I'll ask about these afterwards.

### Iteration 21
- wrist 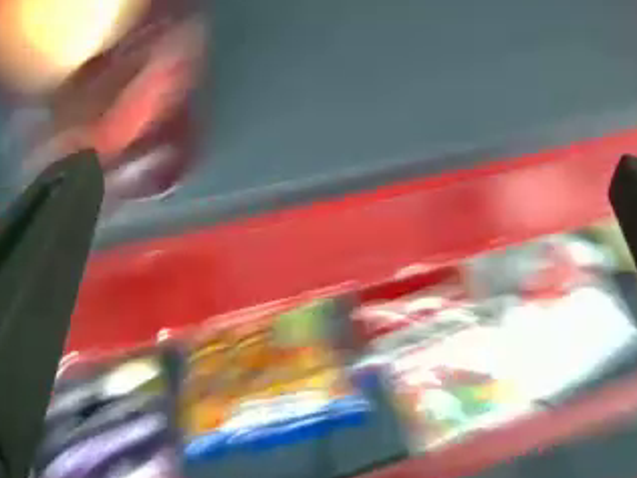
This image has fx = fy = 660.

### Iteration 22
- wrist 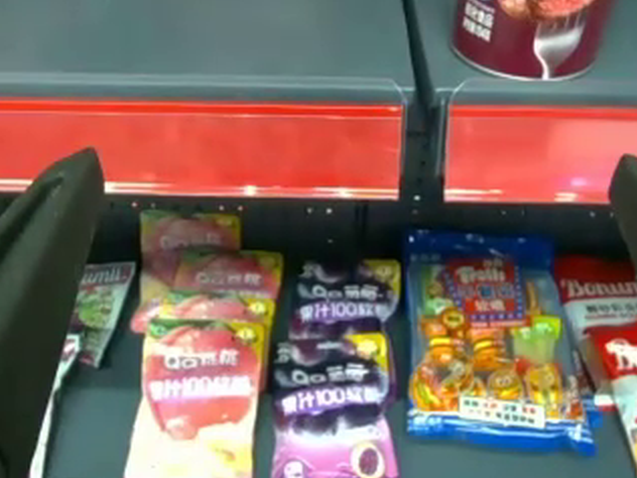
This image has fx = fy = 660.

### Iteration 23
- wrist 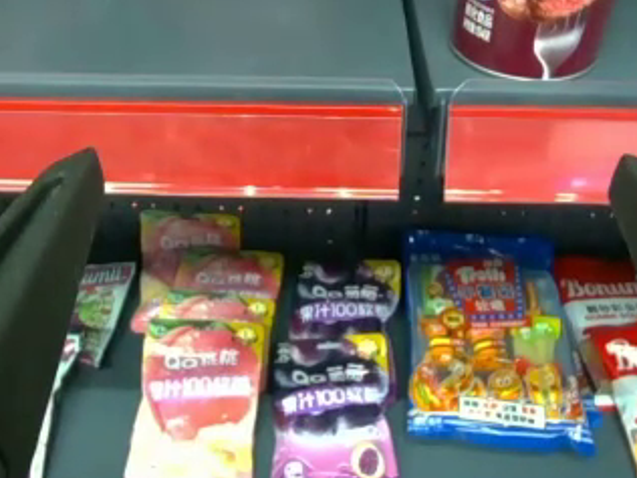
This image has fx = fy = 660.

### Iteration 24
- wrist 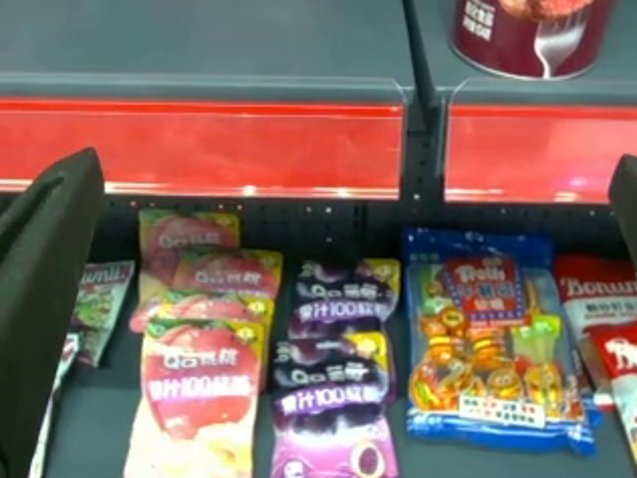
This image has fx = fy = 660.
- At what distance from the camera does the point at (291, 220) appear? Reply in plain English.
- Its depth is about 711 mm.
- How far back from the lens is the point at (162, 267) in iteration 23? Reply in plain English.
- Somewhere near 690 mm.
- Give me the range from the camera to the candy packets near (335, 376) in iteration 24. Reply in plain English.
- Roughly 622 mm.
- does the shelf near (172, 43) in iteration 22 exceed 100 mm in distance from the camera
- yes
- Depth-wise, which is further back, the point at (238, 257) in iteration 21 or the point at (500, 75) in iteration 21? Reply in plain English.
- The point at (500, 75) in iteration 21 sits farther back.
